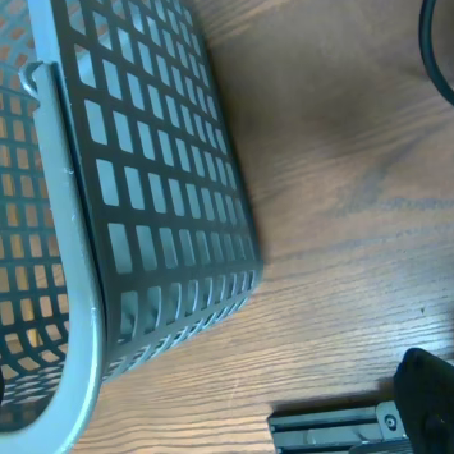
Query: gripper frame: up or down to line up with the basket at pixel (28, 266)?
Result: down
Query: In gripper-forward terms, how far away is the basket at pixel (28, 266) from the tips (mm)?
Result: 268 mm
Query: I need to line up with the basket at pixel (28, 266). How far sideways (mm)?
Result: 159 mm to the left
